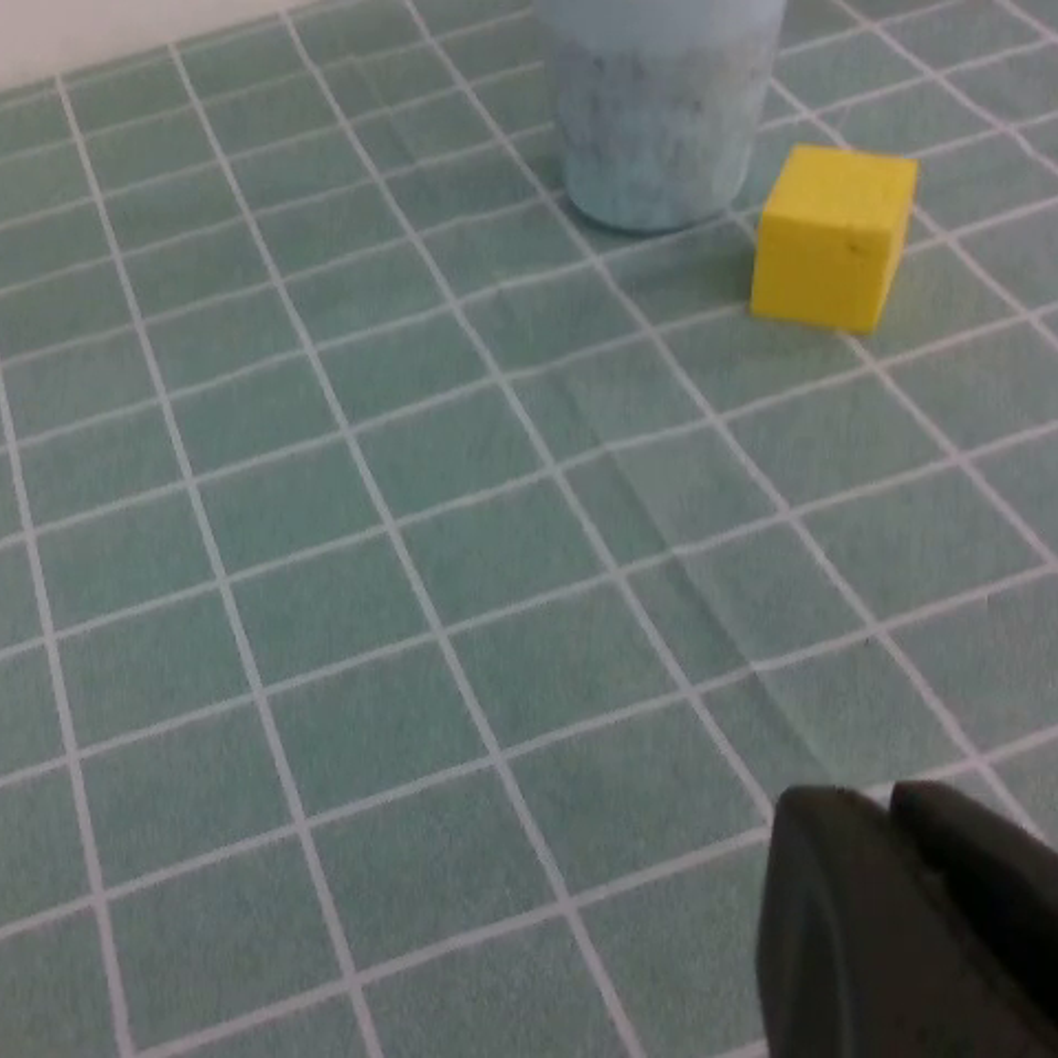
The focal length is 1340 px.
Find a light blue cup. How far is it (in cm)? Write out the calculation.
Position in the image: (657, 78)
Endpoints: (556, 115), (759, 115)
Apparent size = 759 - 556 = 203 px
True size ~ 6.1 cm
Depth = focal length * true size / apparent size = 1340 * 6.1 / 203 = 40.3 cm
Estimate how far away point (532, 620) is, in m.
0.334
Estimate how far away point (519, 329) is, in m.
0.409
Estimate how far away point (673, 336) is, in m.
0.398
